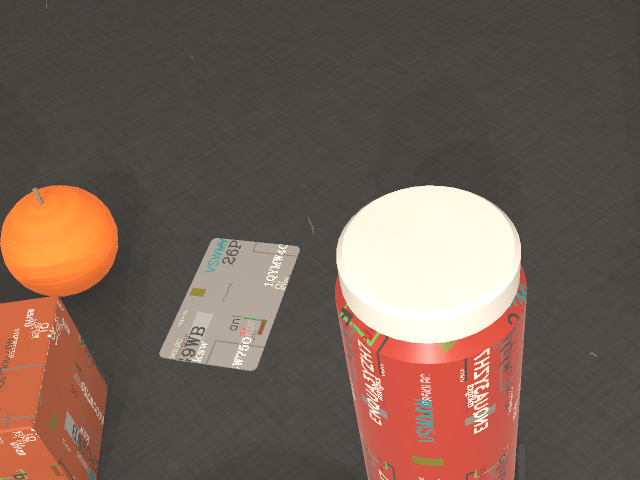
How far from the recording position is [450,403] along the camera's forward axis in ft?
0.897

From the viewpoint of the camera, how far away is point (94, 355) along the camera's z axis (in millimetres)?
446

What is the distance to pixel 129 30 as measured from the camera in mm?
671

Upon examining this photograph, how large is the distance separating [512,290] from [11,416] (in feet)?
0.668

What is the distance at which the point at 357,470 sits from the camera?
0.380m

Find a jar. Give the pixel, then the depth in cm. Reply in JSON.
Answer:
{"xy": [433, 334], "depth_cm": 25.1}

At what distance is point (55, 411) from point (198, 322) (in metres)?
0.110

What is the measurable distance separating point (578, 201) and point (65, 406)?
0.964 feet

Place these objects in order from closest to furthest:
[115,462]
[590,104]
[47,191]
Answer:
[115,462] < [47,191] < [590,104]

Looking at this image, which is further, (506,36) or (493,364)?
(506,36)

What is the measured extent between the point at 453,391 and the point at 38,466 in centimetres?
18.4

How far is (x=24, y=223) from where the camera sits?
1.451ft

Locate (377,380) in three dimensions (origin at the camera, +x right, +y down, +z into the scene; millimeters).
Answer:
(19, 46, 276)

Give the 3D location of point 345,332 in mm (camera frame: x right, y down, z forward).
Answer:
(8, 30, 276)

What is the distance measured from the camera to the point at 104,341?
452 mm

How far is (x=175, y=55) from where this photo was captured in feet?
2.089

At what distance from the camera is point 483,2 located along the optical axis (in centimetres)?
63.2

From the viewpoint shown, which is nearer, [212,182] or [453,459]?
[453,459]
